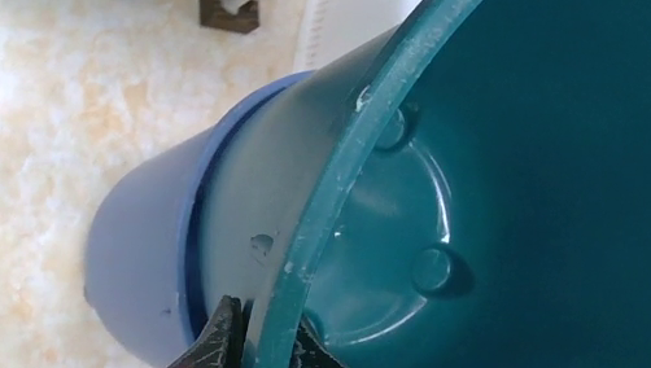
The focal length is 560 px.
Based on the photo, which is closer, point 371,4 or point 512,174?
point 512,174

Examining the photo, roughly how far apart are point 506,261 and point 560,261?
0.86 inches

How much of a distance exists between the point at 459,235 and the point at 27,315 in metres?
0.401

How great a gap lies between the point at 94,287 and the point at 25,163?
0.414ft

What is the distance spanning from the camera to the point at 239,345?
10.5 centimetres

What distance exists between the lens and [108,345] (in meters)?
0.511

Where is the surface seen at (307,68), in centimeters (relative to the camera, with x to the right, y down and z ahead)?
(-2.3, -13.7, 68.6)

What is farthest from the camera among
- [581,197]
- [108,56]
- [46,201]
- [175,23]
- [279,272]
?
[175,23]

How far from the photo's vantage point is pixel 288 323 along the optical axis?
3.63 inches

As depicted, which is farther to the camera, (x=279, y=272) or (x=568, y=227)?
(x=568, y=227)

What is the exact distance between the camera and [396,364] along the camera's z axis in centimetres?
23.9

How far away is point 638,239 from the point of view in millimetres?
236

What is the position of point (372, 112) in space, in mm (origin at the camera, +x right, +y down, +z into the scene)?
(7, -11, 93)

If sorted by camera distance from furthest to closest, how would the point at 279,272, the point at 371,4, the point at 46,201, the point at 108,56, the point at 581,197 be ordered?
the point at 371,4, the point at 108,56, the point at 46,201, the point at 581,197, the point at 279,272

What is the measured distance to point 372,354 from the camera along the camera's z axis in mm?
239

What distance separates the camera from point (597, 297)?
0.795 feet

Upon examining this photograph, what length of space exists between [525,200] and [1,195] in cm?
42.9

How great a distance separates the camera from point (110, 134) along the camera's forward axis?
536 millimetres

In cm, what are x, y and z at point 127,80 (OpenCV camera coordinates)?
(-19.7, -10.2, 55.2)

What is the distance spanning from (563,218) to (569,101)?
53 millimetres

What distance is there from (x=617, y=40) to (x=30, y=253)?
1.541 ft

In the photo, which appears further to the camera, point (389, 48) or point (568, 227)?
point (568, 227)

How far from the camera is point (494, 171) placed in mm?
242
